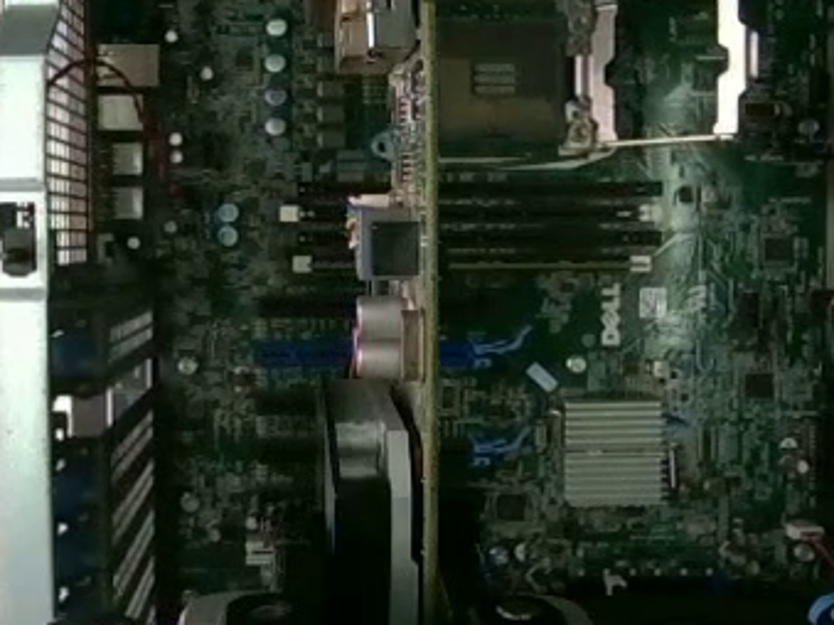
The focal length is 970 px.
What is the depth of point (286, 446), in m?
0.412
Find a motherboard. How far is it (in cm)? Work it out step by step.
Location: (621, 94)
Endpoints: (131, 248), (822, 217)
Apparent size = sqrt((822 - 131)^2 + (248 - 217)^2) = 692 px
Real size ≈ 29.4 cm
Depth = focal length * real size / apparent size = 970 * 29.4 / 692 = 41.2 cm
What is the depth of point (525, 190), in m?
0.409
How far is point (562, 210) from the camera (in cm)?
40.9
